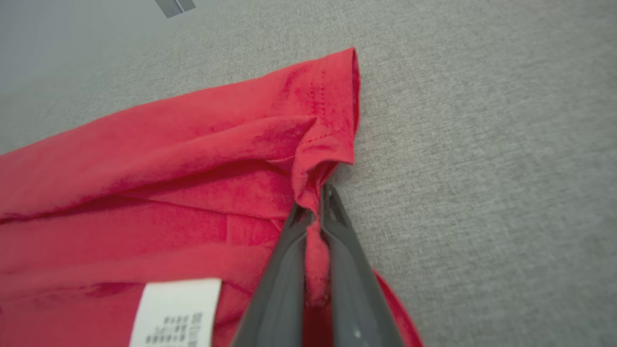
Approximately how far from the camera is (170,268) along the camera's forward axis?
91mm

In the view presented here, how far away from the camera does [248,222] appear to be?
0.097m

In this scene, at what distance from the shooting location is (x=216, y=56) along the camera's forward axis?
0.564 ft

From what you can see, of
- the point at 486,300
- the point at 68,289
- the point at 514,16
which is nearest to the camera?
the point at 486,300

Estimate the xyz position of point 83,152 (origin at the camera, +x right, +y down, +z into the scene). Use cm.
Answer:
(-13.0, -1.1, 13.3)

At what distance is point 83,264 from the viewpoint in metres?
0.099

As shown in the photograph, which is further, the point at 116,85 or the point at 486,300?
the point at 116,85

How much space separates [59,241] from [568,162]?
21.9cm

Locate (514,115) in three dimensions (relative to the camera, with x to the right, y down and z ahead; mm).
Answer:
(86, -24, 97)

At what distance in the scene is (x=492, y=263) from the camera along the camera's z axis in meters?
0.075

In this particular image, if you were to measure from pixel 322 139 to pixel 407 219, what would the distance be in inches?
1.68

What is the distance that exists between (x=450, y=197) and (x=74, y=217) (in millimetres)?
172

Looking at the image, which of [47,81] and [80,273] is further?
[47,81]

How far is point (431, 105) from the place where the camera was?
10.7 cm

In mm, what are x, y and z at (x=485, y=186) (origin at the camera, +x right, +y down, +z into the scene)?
(65, 5, 86)

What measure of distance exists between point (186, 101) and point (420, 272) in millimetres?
138

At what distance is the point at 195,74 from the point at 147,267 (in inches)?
5.09

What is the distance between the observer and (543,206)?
0.078 m

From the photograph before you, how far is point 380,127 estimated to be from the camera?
10.8 centimetres

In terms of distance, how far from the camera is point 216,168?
106 mm

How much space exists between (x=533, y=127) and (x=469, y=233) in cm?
5.4

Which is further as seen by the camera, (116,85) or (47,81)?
(47,81)

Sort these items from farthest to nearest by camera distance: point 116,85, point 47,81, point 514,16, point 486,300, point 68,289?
point 47,81
point 116,85
point 514,16
point 68,289
point 486,300
